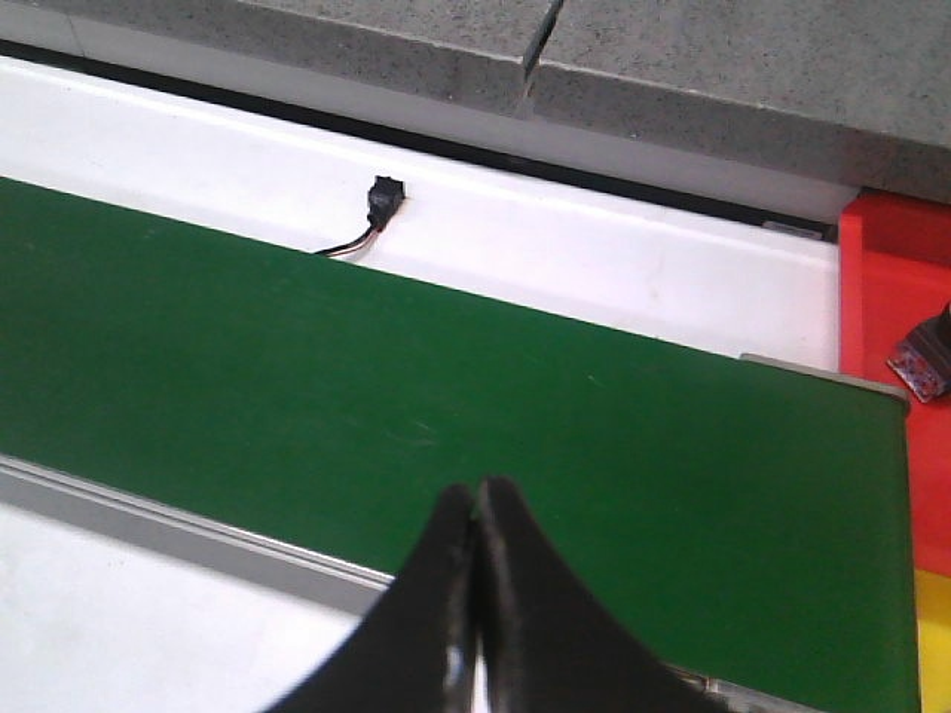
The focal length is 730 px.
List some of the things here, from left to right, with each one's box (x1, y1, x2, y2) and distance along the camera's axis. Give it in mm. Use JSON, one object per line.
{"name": "green board", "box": [0, 181, 917, 713], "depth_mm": 304}
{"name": "black cable connector", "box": [317, 175, 406, 257], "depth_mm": 500}
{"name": "black plastic part", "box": [367, 175, 406, 230], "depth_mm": 500}
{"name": "yellow bin", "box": [915, 570, 951, 713], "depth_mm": 337}

